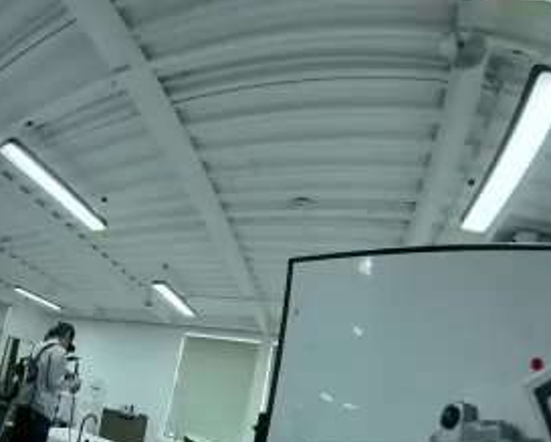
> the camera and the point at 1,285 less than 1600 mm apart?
no
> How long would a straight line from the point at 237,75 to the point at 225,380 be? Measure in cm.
397.1
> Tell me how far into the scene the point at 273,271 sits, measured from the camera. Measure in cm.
374.5
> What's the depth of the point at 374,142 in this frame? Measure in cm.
224.1
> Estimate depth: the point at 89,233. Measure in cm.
321.1
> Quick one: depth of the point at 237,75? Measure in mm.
1900
